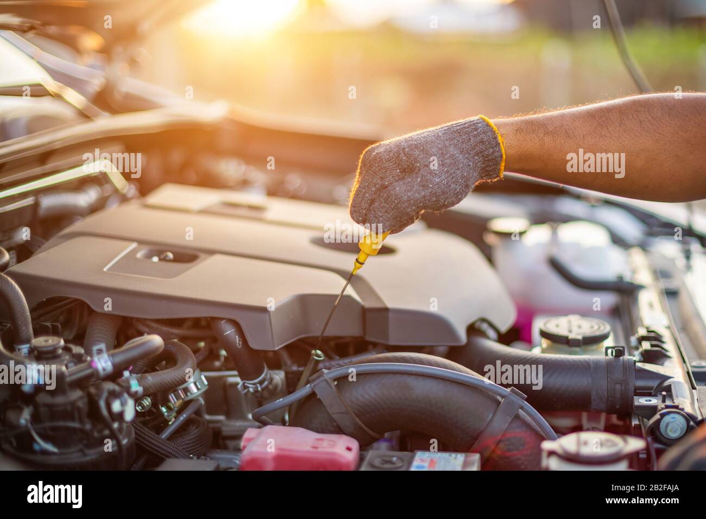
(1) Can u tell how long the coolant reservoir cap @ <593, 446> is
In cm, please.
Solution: 7.1 cm
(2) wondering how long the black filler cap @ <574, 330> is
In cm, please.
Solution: 6.9 cm
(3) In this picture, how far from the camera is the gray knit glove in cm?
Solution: 90.0 cm
